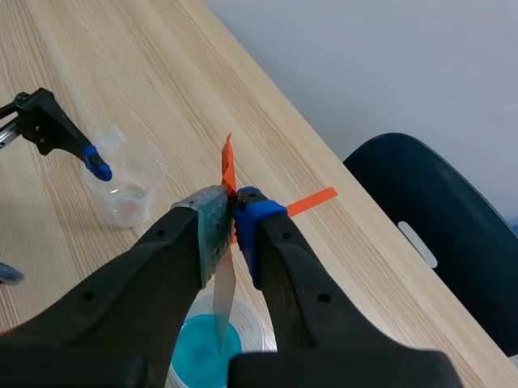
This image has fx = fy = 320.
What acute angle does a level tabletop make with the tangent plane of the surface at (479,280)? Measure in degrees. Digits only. 80
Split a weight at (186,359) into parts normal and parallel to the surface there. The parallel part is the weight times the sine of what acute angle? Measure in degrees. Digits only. 4
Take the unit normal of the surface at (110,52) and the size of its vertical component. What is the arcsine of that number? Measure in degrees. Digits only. 90
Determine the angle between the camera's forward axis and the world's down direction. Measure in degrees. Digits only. 38
